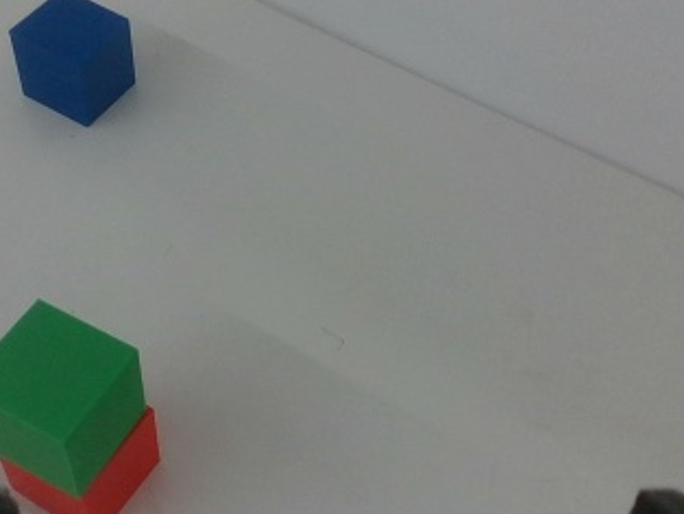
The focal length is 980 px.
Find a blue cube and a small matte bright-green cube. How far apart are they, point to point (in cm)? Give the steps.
Blue cube: pixel (70, 42), depth ≈ 57.7 cm
Small matte bright-green cube: pixel (51, 390), depth ≈ 38.8 cm
Difference across the image ≈ 18.8 cm
Depth difference = 57.7 - 38.8 = 18.9 cm
Distance = √(difference across the image² + depth difference²) = √(18.8² + 18.9²) = 26.7 cm
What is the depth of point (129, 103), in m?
0.625
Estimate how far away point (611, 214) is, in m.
0.589
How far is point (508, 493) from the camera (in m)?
0.478
